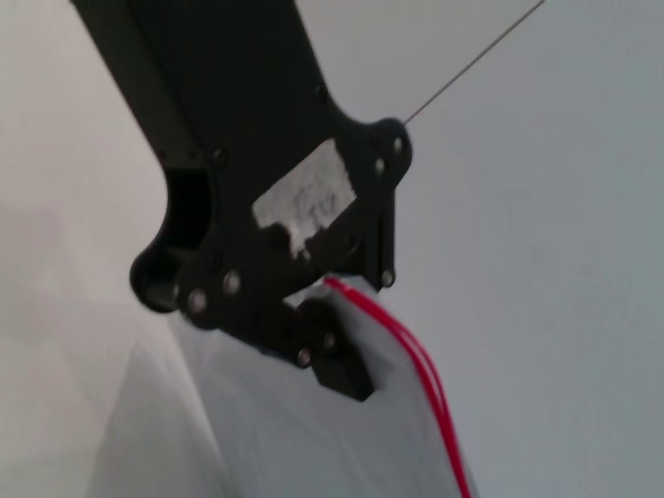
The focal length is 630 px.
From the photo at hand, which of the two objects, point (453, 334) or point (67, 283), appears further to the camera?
point (453, 334)

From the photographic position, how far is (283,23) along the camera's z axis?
5.66 inches

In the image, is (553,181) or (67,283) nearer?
(67,283)

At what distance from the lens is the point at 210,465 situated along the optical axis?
0.34 metres

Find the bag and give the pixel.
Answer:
(291, 437)

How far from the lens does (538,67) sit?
1.519 feet

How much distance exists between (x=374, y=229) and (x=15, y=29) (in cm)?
26.1

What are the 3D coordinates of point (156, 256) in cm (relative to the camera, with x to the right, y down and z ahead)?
(-4.6, 0.2, 15.7)

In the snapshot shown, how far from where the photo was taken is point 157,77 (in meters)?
0.13

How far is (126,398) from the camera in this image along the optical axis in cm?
31.9

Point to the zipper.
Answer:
[425, 383]

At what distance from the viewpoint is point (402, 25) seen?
1.855 ft

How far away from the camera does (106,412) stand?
30.9 centimetres

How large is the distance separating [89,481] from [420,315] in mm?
253

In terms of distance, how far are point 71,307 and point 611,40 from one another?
37.9cm

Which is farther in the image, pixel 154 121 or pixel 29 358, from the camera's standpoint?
pixel 29 358

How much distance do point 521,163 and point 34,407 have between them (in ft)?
1.11

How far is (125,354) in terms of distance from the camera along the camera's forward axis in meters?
0.33

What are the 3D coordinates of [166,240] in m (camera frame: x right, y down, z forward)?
(-0.043, -0.003, 0.158)
